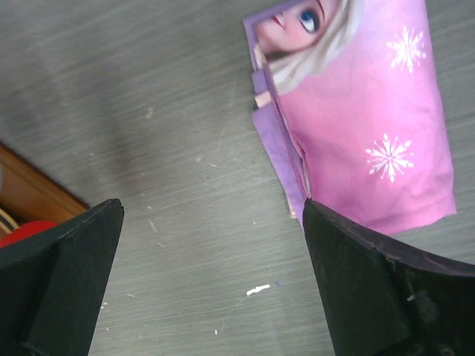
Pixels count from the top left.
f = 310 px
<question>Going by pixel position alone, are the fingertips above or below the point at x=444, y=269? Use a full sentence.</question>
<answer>In the photo, the fingertips are above the point at x=444, y=269.</answer>
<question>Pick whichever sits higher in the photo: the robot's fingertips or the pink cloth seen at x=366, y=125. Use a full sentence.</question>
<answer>The pink cloth seen at x=366, y=125 is higher in the photo.</answer>
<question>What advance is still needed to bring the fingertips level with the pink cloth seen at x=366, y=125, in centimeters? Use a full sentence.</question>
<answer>Only counting the approach direction, the pink cloth seen at x=366, y=125 is forward of the fingertip plane by 12.7 centimeters.</answer>
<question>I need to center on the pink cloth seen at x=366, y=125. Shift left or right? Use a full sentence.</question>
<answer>For alignment with the pink cloth seen at x=366, y=125, the direction of travel is right.</answer>
